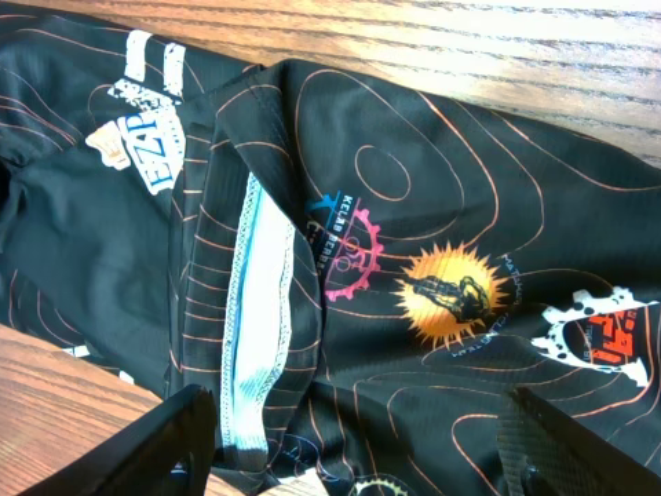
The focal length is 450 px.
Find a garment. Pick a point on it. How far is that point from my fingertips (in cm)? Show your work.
Where the fingertips would meet: pixel (354, 410), depth ~ 9.5 cm
Garment: pixel (314, 240), depth ~ 18.3 cm
Forward = object depth - fingertip depth = 18.3 - 9.5 = 8.8 cm
Right of the fingertips ~ -1.6 cm
Down from the fingertips ~ -3.7 cm
Total distance = sqrt(forward**2 + right**2 + down**2) = sqrt(8.8**2 + (-1.6)**2 + (-3.7)**2) = 9.7 cm
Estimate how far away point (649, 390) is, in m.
0.150
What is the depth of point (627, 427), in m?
0.155
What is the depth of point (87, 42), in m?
0.200
